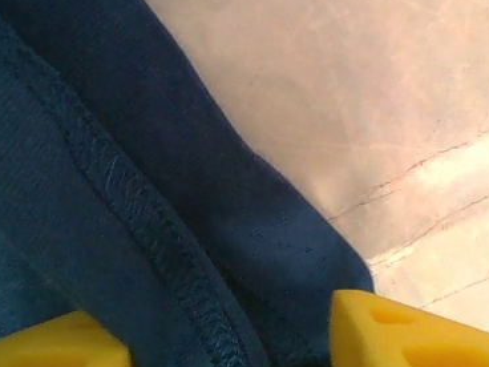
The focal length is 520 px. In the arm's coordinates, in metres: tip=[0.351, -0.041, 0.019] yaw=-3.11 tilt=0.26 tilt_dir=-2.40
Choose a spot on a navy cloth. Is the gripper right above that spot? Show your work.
Navy cloth: at (33, 158)
Spot straight below the gripper: (244, 318)
Offset right in the picture ≈ -0.031 m
Offset up in the picture ≈ 0.034 m
Picture right, in the arm's axes = (cos(yaw), sin(yaw)) = (cos(-3.11), sin(-3.11)) = (-1.000, -0.032)
Picture up, in the arm's axes = (-sin(yaw), cos(yaw)) = (0.032, -1.000)
Move = offset right × picture right + offset up × picture up = -0.031 × (-1.000, -0.032) + 0.034 × (0.032, -1.000) = (0.032, -0.033) m
Goal = tip + move = (0.351, -0.041) + (0.032, -0.033) = (0.383, -0.074) m
Length of the move = √(0.032² + (-0.033)²) = 0.046 m
Lined up (within 0.02 m)? 0.046 ≥ 0.02, so no
